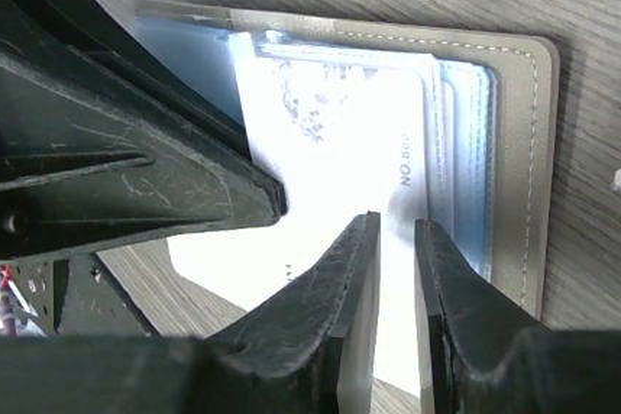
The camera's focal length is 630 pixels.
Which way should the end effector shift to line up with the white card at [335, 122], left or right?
left
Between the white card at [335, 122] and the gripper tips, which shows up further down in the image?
the gripper tips
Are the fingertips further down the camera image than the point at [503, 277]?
no
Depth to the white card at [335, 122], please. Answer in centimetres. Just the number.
15.7
